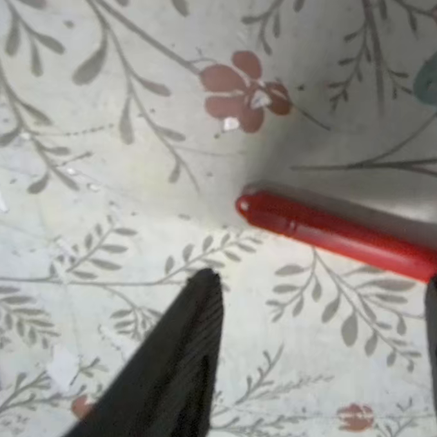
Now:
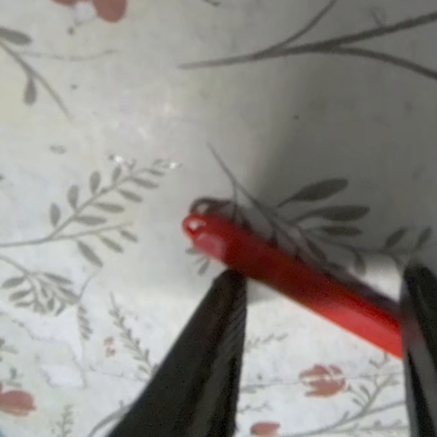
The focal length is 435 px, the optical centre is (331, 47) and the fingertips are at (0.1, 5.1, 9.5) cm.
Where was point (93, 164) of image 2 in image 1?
[209, 230]
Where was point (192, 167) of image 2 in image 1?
[285, 239]
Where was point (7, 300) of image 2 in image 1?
[112, 327]
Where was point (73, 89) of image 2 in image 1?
[208, 175]
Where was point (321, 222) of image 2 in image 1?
[377, 290]
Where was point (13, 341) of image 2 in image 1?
[107, 361]
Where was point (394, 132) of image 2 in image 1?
out of view
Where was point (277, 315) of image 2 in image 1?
[328, 360]
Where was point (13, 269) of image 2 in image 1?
[124, 303]
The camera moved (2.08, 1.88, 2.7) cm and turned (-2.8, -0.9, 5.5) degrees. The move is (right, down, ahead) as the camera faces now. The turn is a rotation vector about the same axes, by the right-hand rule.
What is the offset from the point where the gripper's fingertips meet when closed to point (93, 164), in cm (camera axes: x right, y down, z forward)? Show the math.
In image 1: (209, 230)
Lens distortion: small
Corrected for the turn = (209, 230) rotated by (2.8, 0.9, -5.5) degrees = (235, 215)
Shift in x = 235 − 93 = 142 px
Pixels from centre = 235 − 331 = -96 px
Depth = (focal length × move right − pixels from centre × move ahead) / shift = (435 × 2.08 − (-96) × 2.7) / 142 = (904.8 − (-259.2)) / 142 = 1164 / 142 = 8.2 cm
Right of the camera = (x − centre x) × depth / focal length = (93 − 331) × 8.2 / 435 = -4.5 cm
Down from the camera = (y − centre y) × depth / focal length = (164 − 47) × 8.2 / 435 = 2.2 cm
From the fingertips = (right, down, depth) − fingertips = (-4.5, 2.2, 8.2) − (0.1, 5.1, 9.5) = (-4.6, -2.9, -1.3) cm
Between the fingers? no
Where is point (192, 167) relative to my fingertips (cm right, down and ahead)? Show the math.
In image 1: (285, 239)
Lens distortion: small
Corrected for the turn = (285, 239) rotated by (2.8, 0.9, -5.5) degrees = (310, 217)
Shift in x = 310 − 192 = 118 px
Pixels from centre = 310 − 331 = -21 px
Depth = (focal length × move right − pixels from centre × move ahead) / shift = (435 × 2.08 − (-21) × 2.7) / 118 = (904.8 − (-56.7)) / 118 = 961.5 / 118 = 8.1 cm
Right of the camera = (x − centre x) × depth / focal length = (192 − 331) × 8.1 / 435 = -2.6 cm
Down from the camera = (y − centre y) × depth / focal length = (167 − 47) × 8.1 / 435 = 2.2 cm
From the fingertips = (right, down, depth) − fingertips = (-2.6, 2.2, 8.1) − (0.1, 5.1, 9.5) = (-2.7, -2.9, -1.4) cm
Between the fingers? no
